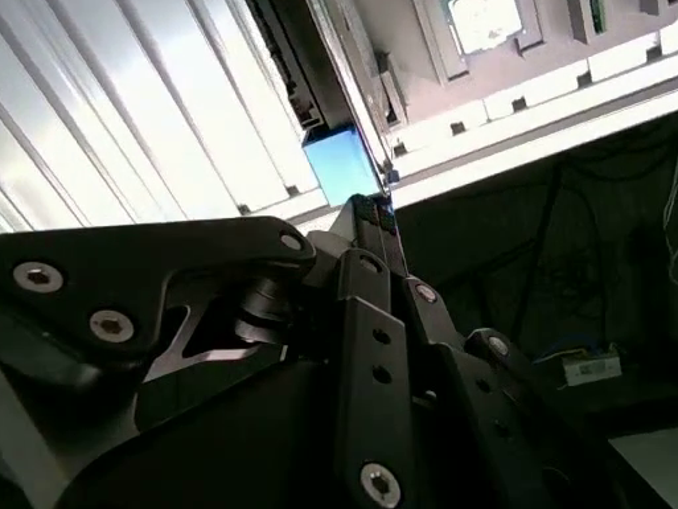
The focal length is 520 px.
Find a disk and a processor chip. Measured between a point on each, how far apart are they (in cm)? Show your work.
Disk: pixel (342, 164), depth ≈ 18.8 cm
Processor chip: pixel (485, 11), depth ≈ 28.1 cm
Offset across the image ≈ 12.9 cm
Depth offset = 28.1 - 18.8 = 9.3 cm
Total distance = √(offset across the image² + depth offset²) = √(12.9² + 9.3²) = 15.9 cm
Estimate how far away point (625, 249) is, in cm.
131.1
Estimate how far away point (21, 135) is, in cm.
35.9
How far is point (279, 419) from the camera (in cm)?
7.7
